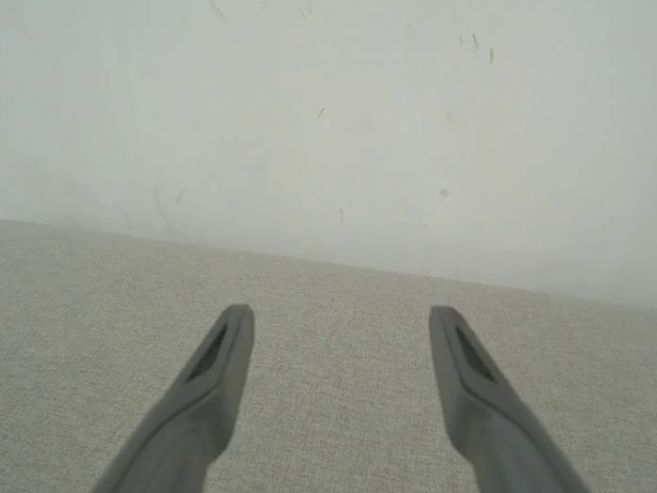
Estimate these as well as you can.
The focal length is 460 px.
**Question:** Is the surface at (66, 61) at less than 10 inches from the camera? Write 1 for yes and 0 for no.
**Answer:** 0

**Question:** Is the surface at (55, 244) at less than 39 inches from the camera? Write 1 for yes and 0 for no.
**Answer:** 1

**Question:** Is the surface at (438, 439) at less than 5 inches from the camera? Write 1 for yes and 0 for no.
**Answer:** 0

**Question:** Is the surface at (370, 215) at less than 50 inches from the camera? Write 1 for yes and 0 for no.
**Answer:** 1

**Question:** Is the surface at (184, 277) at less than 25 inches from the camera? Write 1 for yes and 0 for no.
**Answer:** 1

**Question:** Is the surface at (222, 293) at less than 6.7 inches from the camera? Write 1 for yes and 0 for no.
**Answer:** 0

